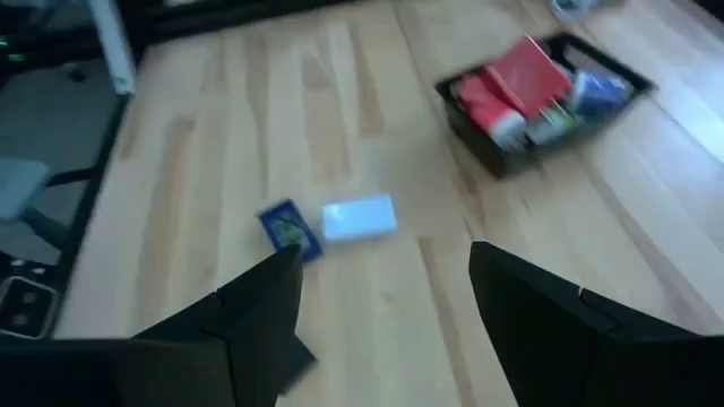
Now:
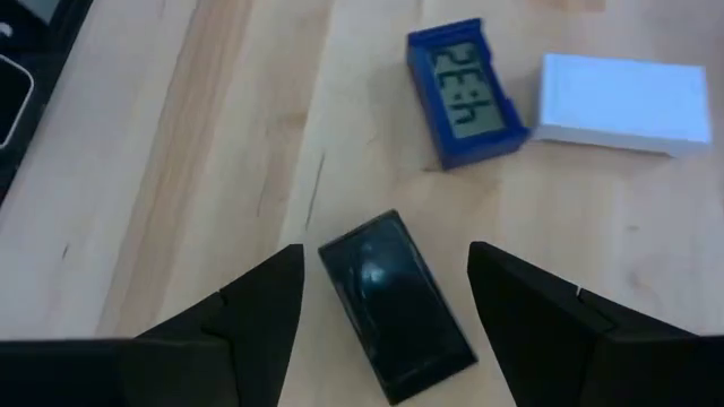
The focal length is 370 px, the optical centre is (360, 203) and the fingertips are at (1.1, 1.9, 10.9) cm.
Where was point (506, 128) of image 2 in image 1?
[311, 245]
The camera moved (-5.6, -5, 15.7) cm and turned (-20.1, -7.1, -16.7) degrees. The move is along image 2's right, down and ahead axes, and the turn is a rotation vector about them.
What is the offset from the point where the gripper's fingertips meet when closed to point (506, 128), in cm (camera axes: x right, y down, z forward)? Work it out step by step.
Same point in image 1: (311, 245)
Lens distortion: small
With the camera's turn undone = (311, 245) rotated by (20.1, 7.1, 16.7) degrees = (365, 106)
Disparity in x = 365 - 506 = -141 px
Pixels from centre = 365 - 360 = 5 px
Depth = (focal length * move right - pixels from centre * move ahead) / disparity = (370 * (-5.6) - 5 * 15.7) / (-141) = (-2072 - 78.5) / (-141) = -2150.5 / (-141) = 15.3 cm
Right of the camera = (x - centre x) * depth / focal length = (506 - 360) * 15.3 / 370 = 6.0 cm
Down from the camera = (y - centre y) * depth / focal length = (128 - 203) * 15.3 / 370 = -3.1 cm
From the fingertips = (right, down, depth) - fingertips = (6.0, -3.1, 15.3) - (1.1, 1.9, 10.9) = (4.9, -5.0, 4.4) cm
Would the fingertips close on that exact spot? no
